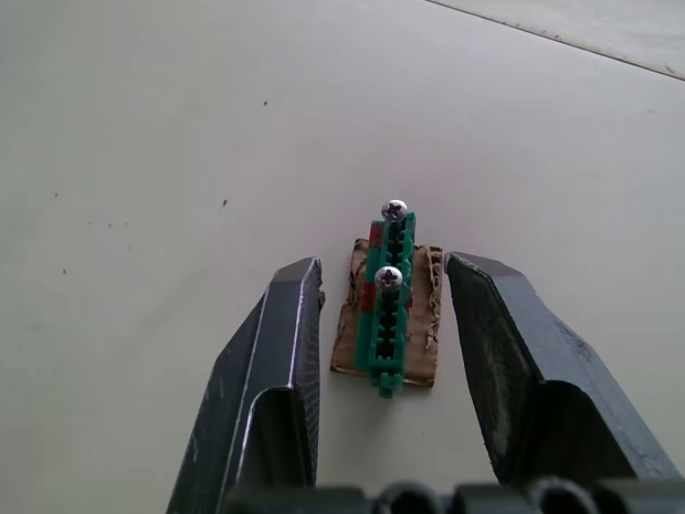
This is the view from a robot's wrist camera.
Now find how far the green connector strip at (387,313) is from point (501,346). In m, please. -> It's about 0.030 metres.
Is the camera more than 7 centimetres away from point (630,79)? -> Yep
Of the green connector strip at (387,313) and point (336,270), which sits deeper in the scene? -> I'd go with point (336,270).
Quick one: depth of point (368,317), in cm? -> Close to 9.8 centimetres.
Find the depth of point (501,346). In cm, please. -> Close to 7.0 centimetres.
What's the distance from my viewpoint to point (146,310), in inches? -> Around 4.7 inches.
